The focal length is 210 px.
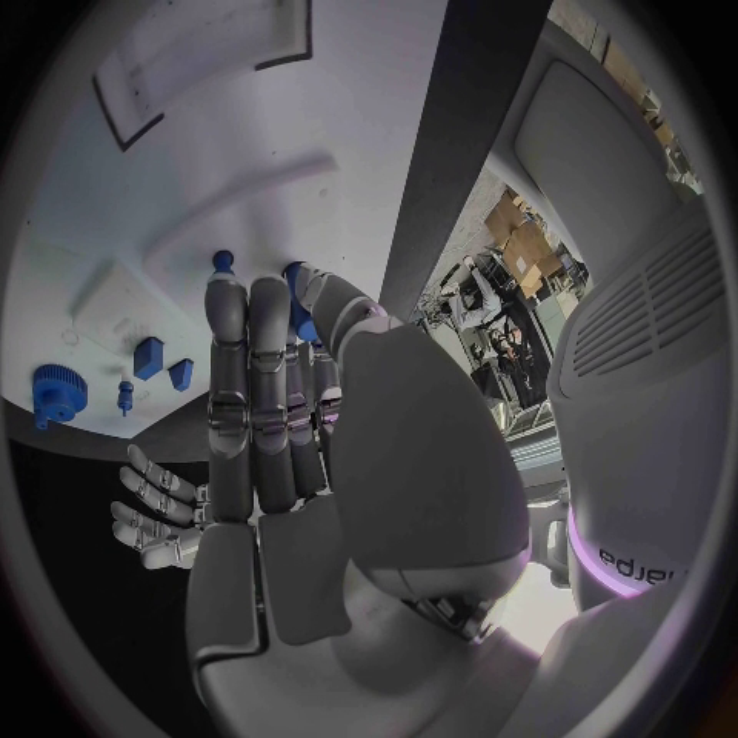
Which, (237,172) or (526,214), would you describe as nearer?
(237,172)

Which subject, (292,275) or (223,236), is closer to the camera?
(223,236)

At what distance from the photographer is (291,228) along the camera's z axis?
105mm

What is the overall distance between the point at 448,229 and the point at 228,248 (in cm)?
20.2

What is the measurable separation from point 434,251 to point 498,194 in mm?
1906

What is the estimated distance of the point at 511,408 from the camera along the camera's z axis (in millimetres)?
2763

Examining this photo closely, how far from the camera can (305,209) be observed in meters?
0.100

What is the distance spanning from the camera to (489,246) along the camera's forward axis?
2058mm

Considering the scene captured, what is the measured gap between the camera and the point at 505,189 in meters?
1.289

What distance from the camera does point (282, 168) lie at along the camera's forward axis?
78mm

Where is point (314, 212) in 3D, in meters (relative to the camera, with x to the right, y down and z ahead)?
(-0.029, -0.072, 0.105)

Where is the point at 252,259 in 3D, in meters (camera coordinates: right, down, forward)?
(-0.067, -0.053, 0.107)

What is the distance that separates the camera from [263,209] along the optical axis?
0.087 metres

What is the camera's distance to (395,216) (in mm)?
143

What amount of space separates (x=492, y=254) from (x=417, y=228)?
8.714 ft

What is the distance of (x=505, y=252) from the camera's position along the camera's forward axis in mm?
1739

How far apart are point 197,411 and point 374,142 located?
318 millimetres

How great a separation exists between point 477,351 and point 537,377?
0.973m

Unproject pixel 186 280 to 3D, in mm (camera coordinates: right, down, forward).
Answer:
(-104, -41, 90)

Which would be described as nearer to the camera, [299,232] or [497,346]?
[299,232]

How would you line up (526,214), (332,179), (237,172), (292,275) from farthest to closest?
(526,214) → (292,275) → (332,179) → (237,172)

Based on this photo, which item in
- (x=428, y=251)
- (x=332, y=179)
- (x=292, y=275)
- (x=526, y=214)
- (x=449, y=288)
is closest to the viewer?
(x=332, y=179)

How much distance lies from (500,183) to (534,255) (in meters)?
0.566
